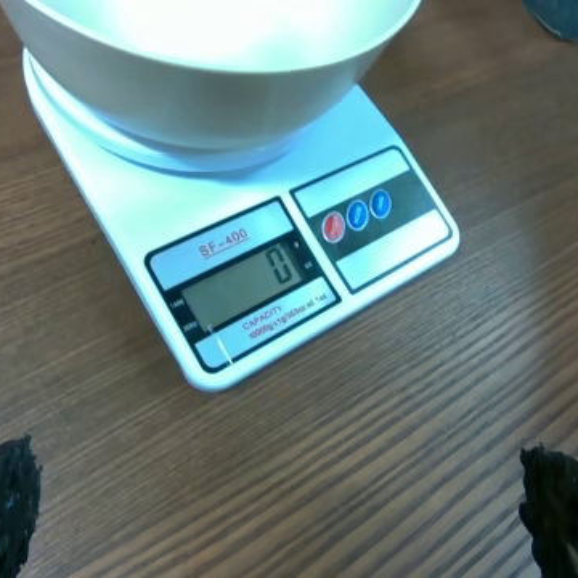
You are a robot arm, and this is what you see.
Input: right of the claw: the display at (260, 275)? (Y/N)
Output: N.
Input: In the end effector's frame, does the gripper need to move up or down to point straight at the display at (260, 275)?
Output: Down.
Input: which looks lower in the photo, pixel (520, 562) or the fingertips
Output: Pixel (520, 562).
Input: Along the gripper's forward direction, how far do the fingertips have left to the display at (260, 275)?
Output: 13.3 centimeters.
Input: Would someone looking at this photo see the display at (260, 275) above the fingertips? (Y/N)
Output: Y.
